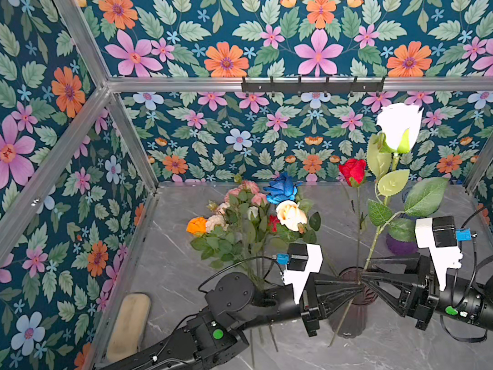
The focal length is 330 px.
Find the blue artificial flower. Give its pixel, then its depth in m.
(284, 188), 0.611 m
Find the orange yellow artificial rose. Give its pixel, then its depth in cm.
(197, 226), 105.0 cm
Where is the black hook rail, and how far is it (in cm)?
(349, 86), 93.8 cm
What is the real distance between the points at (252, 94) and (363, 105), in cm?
33.7
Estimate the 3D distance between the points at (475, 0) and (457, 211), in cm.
63.2
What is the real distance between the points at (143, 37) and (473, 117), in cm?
98.2
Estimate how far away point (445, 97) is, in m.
1.00
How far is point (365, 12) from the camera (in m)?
0.81
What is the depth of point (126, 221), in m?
1.10
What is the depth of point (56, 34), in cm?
78.3
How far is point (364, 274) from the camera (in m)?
0.47
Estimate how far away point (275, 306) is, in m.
0.52
